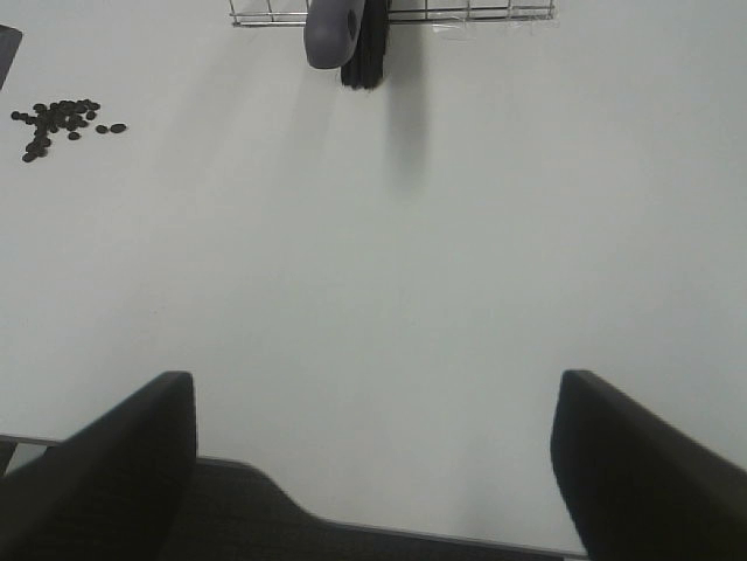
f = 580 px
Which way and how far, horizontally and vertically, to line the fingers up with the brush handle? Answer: Left: 1.8cm, then up: 8.0cm
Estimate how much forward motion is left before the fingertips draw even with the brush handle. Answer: 26.2cm
